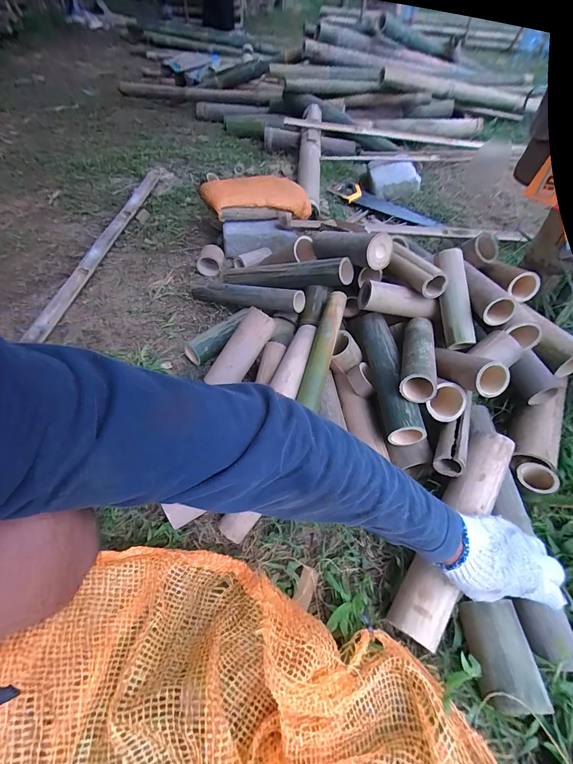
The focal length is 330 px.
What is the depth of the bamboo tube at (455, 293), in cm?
61.4
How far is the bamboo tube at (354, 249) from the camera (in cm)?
70.2
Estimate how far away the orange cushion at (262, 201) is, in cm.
98.7
